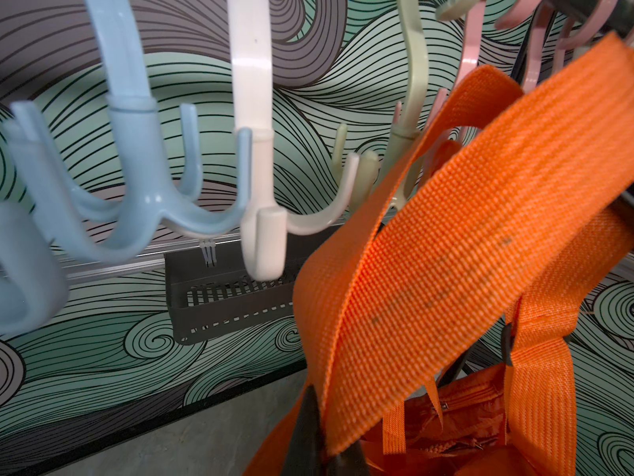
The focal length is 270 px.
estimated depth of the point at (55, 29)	288 millimeters.
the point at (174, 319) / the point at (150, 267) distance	120 millimeters.
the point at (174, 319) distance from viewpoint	334 millimeters.
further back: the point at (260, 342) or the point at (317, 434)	The point at (260, 342).
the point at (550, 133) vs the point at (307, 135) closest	The point at (550, 133).
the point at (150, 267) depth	410 millimeters.
